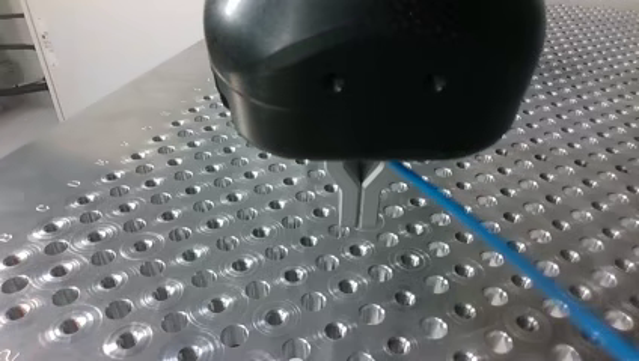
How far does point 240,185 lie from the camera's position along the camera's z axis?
0.212 m

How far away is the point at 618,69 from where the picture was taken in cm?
36.8

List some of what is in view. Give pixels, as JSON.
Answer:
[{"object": "cable", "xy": [504, 245]}]

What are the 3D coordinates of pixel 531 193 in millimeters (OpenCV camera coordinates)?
(97, -1, 215)

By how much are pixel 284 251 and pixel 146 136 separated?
12.1 cm

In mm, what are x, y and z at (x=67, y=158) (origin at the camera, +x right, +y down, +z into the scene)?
(-127, -18, 227)

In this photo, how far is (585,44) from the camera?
0.426 metres

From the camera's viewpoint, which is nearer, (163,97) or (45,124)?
(163,97)

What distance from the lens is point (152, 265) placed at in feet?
0.551

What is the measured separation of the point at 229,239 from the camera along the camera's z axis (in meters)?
0.181

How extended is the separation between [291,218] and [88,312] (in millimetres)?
82

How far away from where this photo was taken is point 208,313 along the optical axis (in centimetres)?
15.0

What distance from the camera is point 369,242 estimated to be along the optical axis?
0.597 feet

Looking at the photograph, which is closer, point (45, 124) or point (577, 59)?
point (577, 59)

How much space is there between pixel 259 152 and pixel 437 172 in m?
0.092

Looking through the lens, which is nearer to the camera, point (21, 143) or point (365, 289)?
point (365, 289)

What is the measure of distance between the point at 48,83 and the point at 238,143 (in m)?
1.558

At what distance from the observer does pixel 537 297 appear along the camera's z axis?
16.1 centimetres
